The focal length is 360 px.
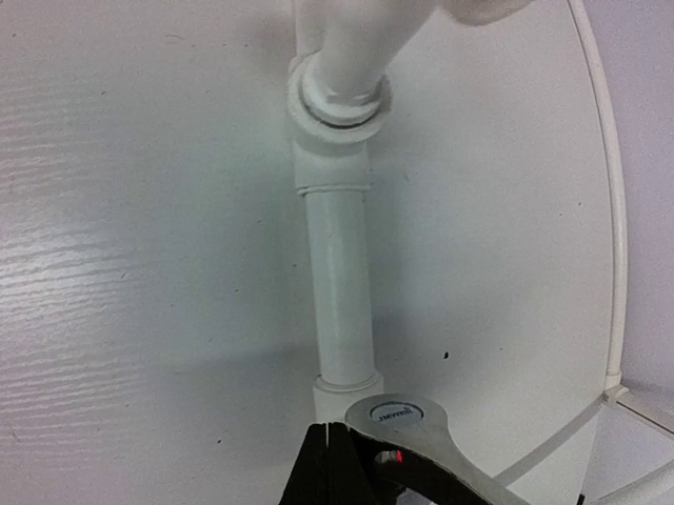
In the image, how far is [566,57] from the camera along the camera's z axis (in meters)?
0.302

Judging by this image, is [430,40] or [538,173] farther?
[538,173]

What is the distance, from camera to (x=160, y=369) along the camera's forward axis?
14.4 centimetres

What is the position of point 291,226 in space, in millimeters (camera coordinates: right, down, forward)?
(-18, -13, 171)

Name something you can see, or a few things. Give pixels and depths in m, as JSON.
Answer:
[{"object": "pipe", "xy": [342, 285], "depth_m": 0.157}]

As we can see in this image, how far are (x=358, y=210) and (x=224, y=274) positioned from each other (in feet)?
0.215

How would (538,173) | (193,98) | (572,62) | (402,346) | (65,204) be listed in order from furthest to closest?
(572,62)
(538,173)
(402,346)
(193,98)
(65,204)

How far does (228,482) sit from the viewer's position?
157 mm

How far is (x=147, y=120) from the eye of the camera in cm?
14.0

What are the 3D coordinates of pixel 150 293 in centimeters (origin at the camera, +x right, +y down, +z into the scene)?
(-7.7, 1.7, 14.3)

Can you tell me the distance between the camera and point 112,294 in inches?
5.34

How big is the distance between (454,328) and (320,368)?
0.102 meters

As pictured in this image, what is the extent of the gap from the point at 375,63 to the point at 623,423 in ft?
1.694

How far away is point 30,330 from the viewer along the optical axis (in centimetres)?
11.8

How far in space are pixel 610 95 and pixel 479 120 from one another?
0.999ft

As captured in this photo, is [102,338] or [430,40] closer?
[102,338]

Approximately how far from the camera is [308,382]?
17.6cm

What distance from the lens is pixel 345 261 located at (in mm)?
156
